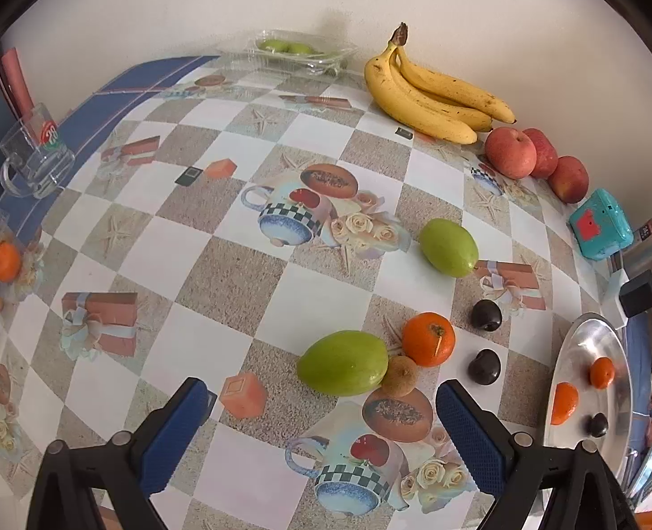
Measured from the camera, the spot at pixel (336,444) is fifteen centimetres away.
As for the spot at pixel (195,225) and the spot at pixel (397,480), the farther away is the spot at pixel (195,225).
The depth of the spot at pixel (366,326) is nineteen centimetres.
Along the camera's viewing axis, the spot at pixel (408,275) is twenty-one centimetres out.
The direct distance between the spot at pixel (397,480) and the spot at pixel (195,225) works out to twenty-five centimetres.
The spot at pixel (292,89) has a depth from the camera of thirty-three centimetres.
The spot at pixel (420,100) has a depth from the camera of thirty centimetres.
